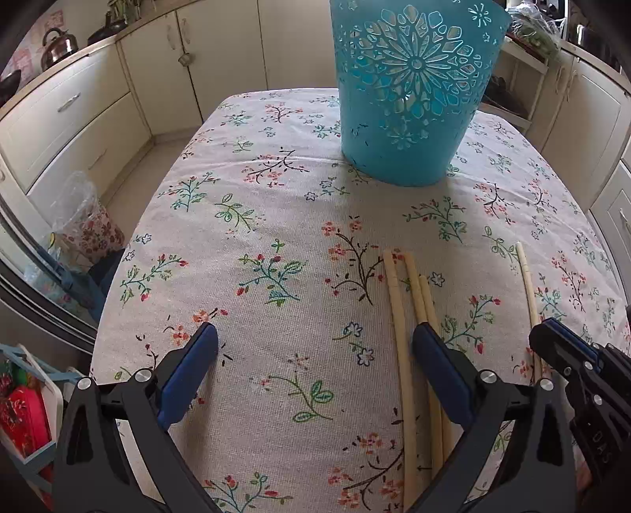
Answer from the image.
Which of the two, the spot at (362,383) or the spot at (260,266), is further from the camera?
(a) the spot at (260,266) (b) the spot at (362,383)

a

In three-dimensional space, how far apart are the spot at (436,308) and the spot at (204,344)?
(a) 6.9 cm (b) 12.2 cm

b

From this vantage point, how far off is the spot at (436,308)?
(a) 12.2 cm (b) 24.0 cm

a

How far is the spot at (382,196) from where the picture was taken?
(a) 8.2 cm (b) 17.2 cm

b

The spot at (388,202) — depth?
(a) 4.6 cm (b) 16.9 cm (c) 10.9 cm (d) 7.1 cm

b

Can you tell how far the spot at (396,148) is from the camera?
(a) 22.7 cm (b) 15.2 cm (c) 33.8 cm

b

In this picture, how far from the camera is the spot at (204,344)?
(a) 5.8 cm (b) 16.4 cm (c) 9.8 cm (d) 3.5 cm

c

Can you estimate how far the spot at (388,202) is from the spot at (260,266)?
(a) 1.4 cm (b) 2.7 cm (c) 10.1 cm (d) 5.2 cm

c

